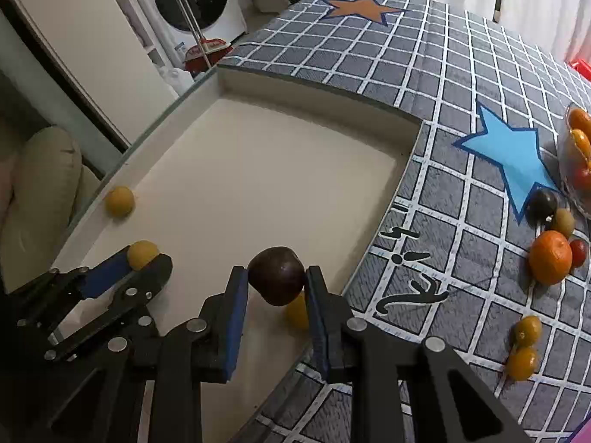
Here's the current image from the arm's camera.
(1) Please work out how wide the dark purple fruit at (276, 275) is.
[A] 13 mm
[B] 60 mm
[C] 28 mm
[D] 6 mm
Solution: [C] 28 mm
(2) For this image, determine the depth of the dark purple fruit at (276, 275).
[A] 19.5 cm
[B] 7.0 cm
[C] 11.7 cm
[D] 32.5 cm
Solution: [C] 11.7 cm
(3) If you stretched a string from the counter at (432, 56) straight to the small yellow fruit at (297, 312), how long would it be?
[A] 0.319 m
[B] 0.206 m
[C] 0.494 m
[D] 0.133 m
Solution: [A] 0.319 m
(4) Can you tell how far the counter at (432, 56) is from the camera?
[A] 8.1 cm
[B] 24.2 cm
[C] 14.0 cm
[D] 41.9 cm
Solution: [B] 24.2 cm
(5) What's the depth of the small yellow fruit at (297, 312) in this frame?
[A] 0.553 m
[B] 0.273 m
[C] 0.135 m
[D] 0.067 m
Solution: [C] 0.135 m
